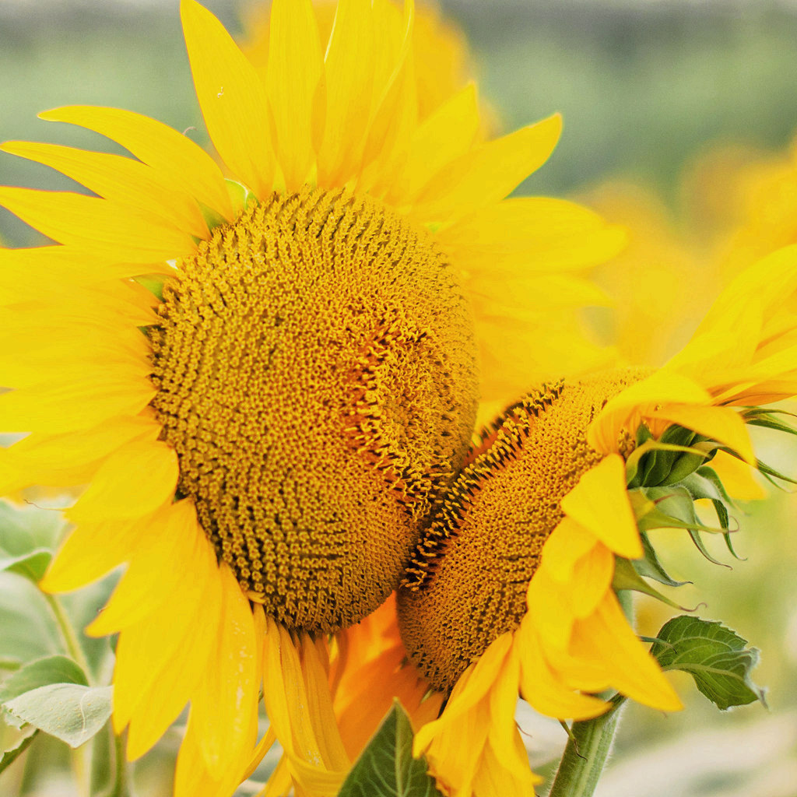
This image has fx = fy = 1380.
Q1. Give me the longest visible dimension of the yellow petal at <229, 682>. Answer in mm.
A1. 70 millimeters, roughly.

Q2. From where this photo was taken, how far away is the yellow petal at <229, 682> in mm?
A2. 464 millimeters, roughly.

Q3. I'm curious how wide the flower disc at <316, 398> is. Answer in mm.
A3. 150 millimeters

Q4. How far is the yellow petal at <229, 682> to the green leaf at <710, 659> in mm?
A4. Best guess: 159 millimeters.

